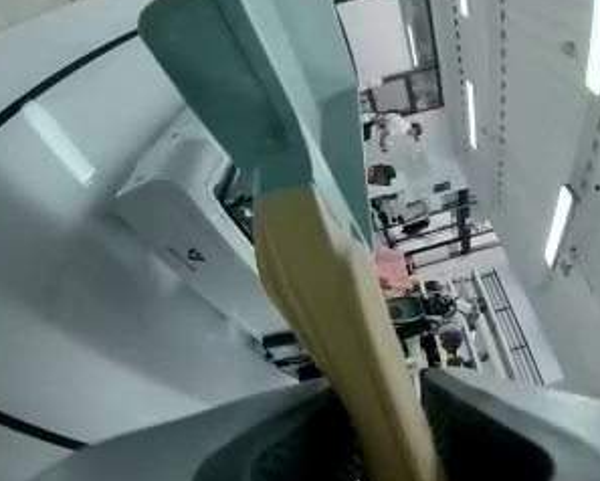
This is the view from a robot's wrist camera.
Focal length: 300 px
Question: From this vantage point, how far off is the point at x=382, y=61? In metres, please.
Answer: It's about 4.226 m away.

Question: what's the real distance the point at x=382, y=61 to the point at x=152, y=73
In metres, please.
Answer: About 4.906 m, straight-line.

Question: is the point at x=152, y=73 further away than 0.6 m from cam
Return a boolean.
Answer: False

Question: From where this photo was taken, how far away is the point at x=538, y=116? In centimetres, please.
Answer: Roughly 255.6 cm.

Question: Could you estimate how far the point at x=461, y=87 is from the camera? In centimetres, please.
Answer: 380.2 cm, roughly.

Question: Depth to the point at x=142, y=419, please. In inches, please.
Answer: Roughly 8.1 in.

